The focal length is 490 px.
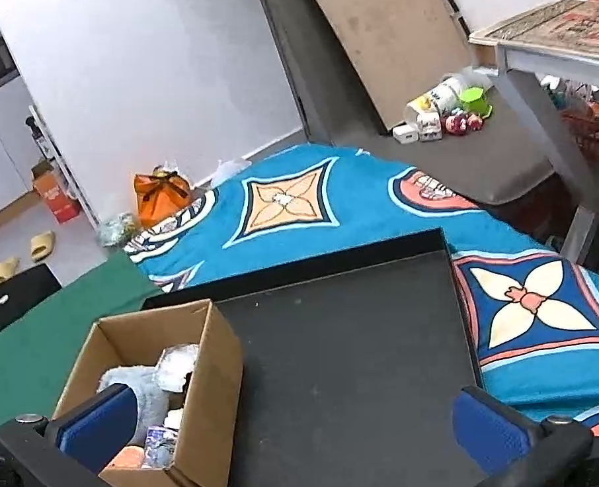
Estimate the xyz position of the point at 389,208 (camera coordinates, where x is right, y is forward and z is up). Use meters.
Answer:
(0.126, 0.681, 0.050)

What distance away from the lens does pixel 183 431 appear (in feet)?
1.186

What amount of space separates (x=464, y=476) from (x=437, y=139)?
26.05 inches

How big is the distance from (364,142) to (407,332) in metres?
0.552

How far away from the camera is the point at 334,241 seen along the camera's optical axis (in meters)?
0.674

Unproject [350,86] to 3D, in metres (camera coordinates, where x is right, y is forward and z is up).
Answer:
(0.104, 0.965, 0.320)

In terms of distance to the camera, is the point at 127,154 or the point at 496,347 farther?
the point at 127,154

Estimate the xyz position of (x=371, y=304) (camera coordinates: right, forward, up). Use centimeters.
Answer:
(8.1, 54.6, -6.7)

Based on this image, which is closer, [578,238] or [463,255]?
[463,255]

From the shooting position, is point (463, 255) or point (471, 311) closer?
point (471, 311)

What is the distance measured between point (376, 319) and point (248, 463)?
0.204 metres

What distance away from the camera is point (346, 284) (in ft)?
1.922

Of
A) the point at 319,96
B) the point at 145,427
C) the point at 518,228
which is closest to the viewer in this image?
the point at 145,427

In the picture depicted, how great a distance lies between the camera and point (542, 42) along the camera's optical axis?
1.427 ft

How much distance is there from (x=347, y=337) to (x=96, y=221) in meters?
1.563

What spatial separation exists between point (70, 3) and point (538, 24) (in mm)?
1474

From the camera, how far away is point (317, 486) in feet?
1.280

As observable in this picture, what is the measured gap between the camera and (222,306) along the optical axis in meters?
0.631

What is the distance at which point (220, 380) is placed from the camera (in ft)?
1.463

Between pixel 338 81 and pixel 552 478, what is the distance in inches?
37.96

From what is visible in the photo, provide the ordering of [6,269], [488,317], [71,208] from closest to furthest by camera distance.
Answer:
1. [488,317]
2. [6,269]
3. [71,208]

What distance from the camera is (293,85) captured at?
192.8 centimetres

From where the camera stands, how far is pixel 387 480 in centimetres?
37.6
